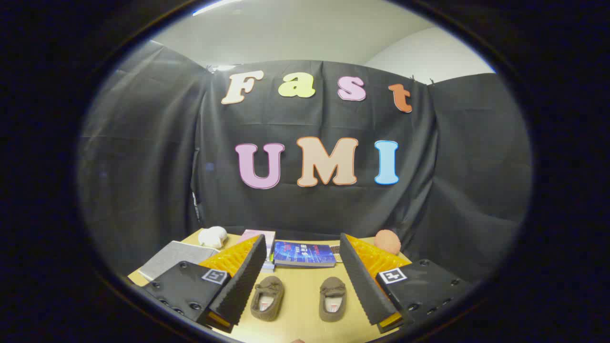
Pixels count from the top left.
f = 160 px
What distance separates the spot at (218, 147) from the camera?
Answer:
About 88 centimeters.
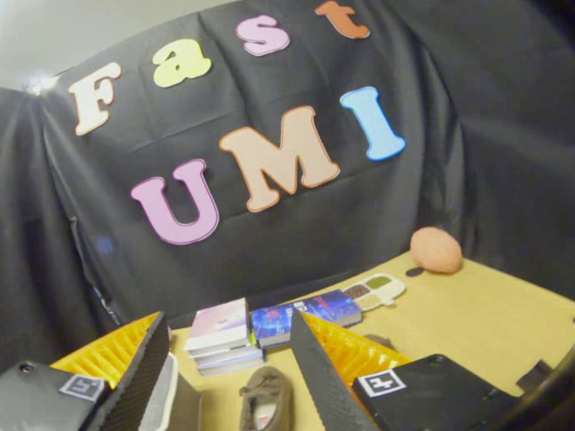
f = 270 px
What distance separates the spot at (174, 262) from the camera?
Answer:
About 95 centimeters.
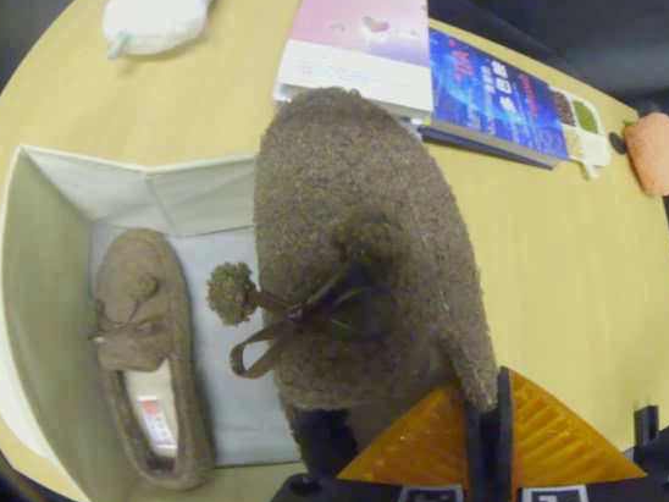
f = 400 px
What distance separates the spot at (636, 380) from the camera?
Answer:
About 46 centimeters.
